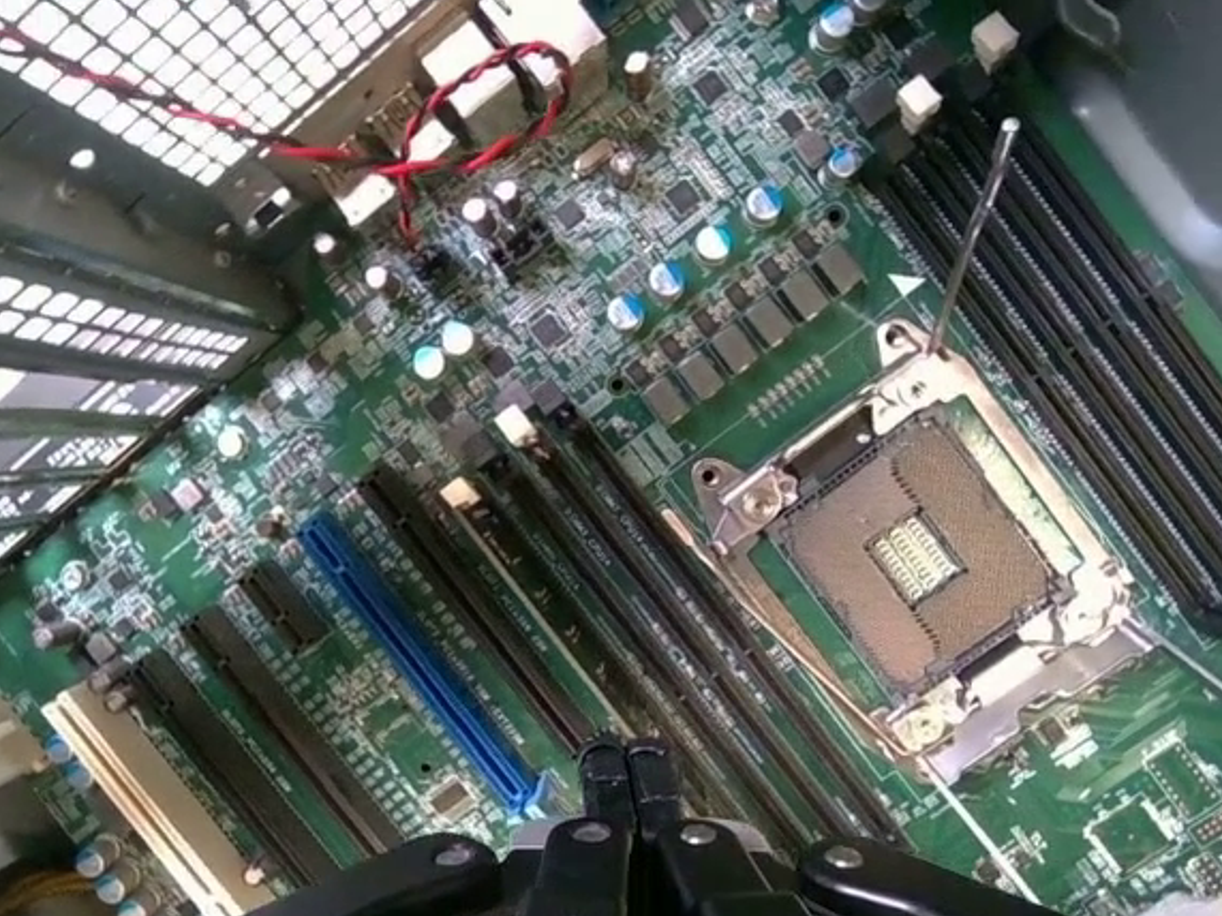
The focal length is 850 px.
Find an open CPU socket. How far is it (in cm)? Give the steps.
Location: (923, 544)
Edges: (793, 650), (1047, 464)
Span in the image = √((1047 - 793)² + (650 - 464)²) = 315 px
Physical span ≈ 7.7 cm
Depth = focal length × physical span / span in the image = 850 × 7.7 / 315 = 20.8 cm
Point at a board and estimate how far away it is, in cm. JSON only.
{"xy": [307, 640], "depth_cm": 21.6}
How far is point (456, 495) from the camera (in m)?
0.20
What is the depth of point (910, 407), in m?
0.20
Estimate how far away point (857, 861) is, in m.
0.10
